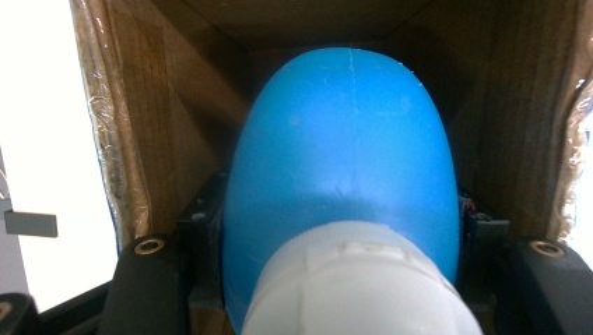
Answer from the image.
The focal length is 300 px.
Camera-to-blue bottle @ (x=343, y=161) range?
(A) 0.098 m
(B) 0.144 m
(C) 0.212 m
(D) 0.067 m
Answer:
D
What's the length of the vector from the spot at pixel (x=140, y=310) to the blue bottle @ (x=343, y=161)?
(A) 0.292 m
(B) 0.048 m
(C) 0.160 m
(D) 0.087 m
Answer:
B
what's the real distance the spot at pixel (x=274, y=210) to the spot at pixel (x=63, y=28)
(A) 0.433 m
(B) 0.265 m
(C) 0.707 m
(D) 1.154 m
Answer:
B
hey which is further back, the spot at pixel (x=140, y=310) or the spot at pixel (x=49, y=291)
(A) the spot at pixel (x=49, y=291)
(B) the spot at pixel (x=140, y=310)
Answer:
A
Tell me how far into the scene the spot at pixel (x=470, y=43) sits, measured from the camera.
(A) 0.104 m
(B) 0.161 m
Answer:
A
Along the viewing direction, how far away is the spot at pixel (x=274, y=210)?
(A) 0.034 m
(B) 0.069 m
Answer:
B
